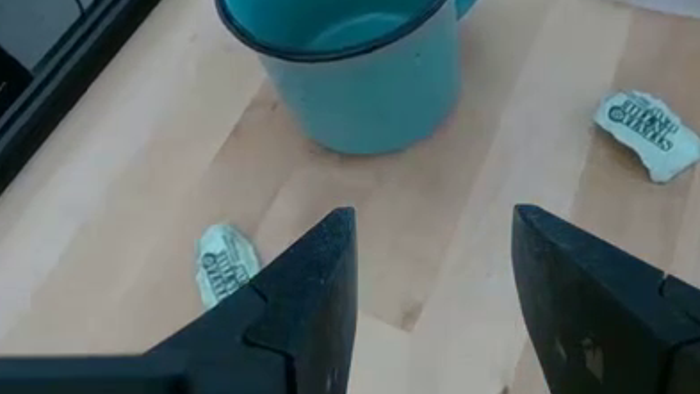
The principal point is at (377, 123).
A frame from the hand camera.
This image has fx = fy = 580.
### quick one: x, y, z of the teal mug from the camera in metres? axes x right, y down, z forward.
(-0.012, -0.067, 0.339)

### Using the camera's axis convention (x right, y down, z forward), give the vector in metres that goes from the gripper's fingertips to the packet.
(0.120, -0.016, 0.170)

